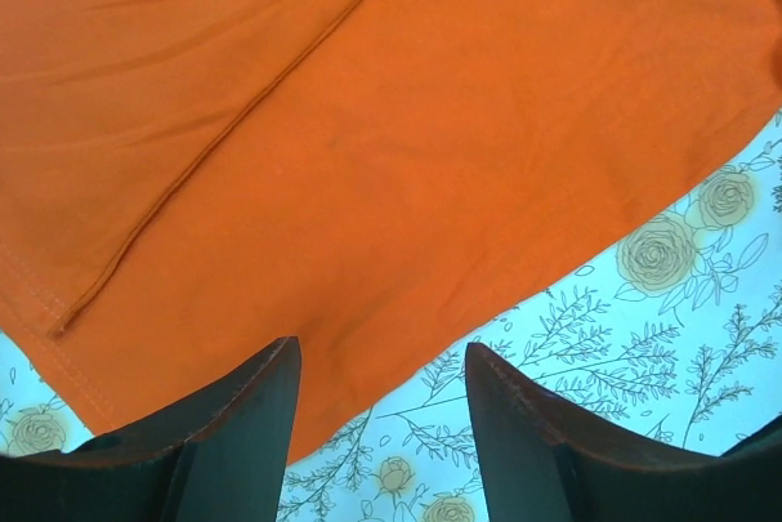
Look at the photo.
Operator: How much more forward travel do the fingers need to be level with the orange fabric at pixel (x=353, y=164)?
Robot: 0.114 m
Operator: hand lined up w/ the orange fabric to within 0.04 m? Write 1 for yes and 0 for no.
Robot: 1
